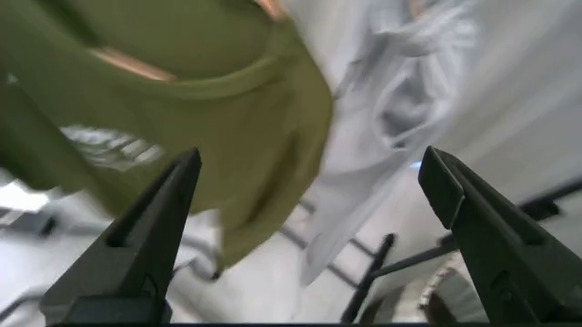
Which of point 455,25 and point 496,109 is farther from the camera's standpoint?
point 496,109

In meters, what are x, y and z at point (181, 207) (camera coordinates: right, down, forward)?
(-0.047, 0.020, 0.127)

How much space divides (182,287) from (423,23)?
3.307 ft

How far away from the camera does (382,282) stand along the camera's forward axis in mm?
1120

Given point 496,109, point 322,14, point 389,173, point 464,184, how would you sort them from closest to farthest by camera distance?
point 464,184 < point 389,173 < point 496,109 < point 322,14

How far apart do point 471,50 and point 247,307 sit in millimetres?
982

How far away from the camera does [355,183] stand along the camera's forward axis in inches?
21.49

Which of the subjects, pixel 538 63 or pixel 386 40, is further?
pixel 538 63

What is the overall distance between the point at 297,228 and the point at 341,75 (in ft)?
2.405

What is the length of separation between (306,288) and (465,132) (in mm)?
864

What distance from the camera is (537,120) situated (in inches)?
38.54

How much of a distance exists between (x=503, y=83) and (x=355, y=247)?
780 mm

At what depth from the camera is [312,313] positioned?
1031 mm

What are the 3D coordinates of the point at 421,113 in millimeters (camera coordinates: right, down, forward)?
(163, -61, 367)

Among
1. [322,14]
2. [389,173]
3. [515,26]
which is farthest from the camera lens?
[322,14]

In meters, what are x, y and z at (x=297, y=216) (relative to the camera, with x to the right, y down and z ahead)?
(0.029, 0.222, 1.194)

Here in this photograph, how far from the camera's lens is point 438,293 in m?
0.985

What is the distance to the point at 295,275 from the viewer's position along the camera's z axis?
42.68 inches

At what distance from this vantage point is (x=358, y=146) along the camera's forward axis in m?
0.535

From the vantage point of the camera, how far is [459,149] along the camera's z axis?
3.996 ft

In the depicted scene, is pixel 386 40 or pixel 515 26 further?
pixel 515 26

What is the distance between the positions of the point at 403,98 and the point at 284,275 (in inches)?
34.23

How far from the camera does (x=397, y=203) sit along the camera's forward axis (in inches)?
52.02
